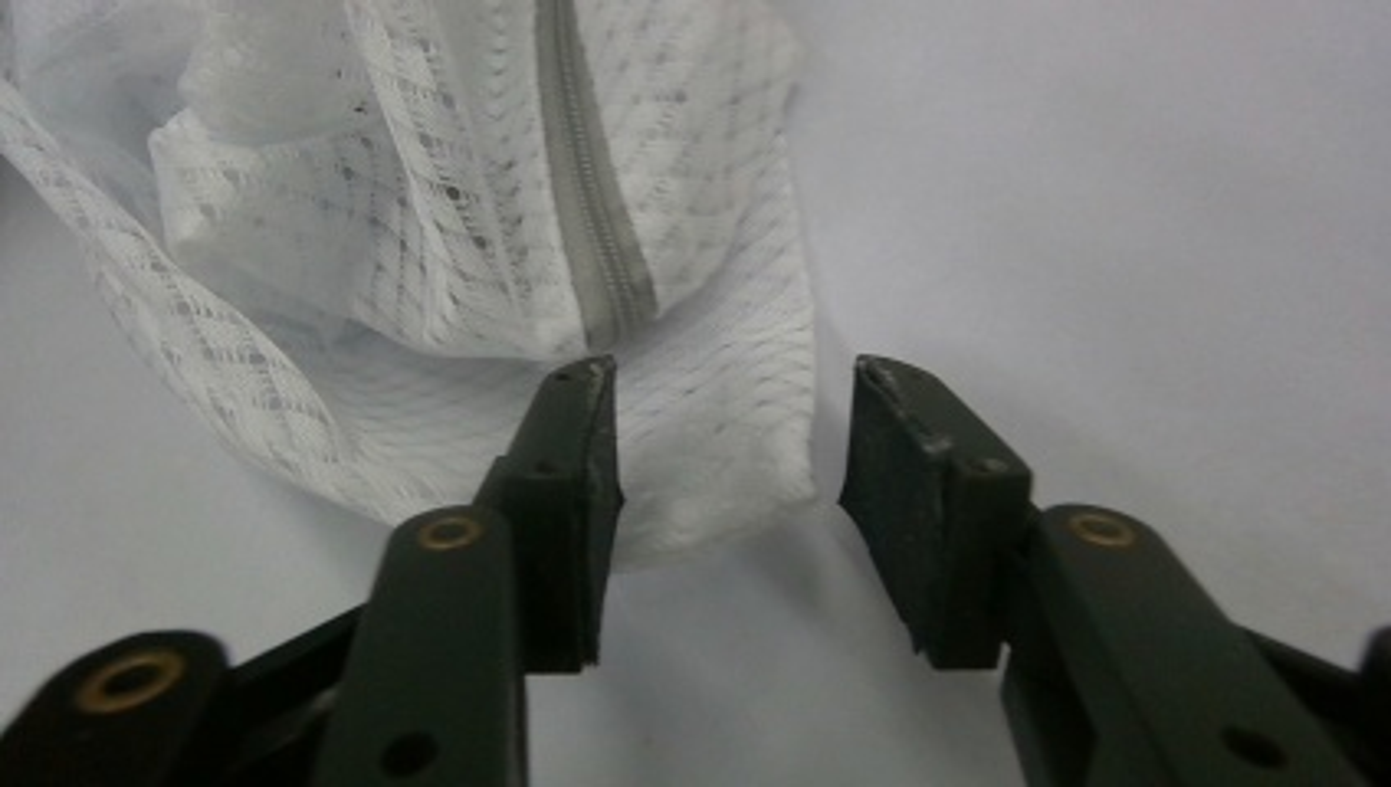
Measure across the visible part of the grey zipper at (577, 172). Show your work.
Real size ≈ 1.2 cm
Endpoints: (551, 179), (612, 165)
Apparent size = sqrt((612 - 551)^2 + (179 - 165)^2) = 63 px
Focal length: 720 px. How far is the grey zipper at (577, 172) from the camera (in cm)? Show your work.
Distance from the camera = focal length * real size / apparent size = 720 * 1.2 / 63 = 13.7 cm
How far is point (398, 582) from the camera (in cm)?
6.2
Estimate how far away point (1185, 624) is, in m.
0.056
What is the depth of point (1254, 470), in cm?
10.5
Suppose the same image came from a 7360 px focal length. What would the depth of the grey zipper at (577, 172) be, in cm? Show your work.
Distance from the camera = focal length * real size / apparent size = 7360 * 1.2 / 63 = 140.2 cm
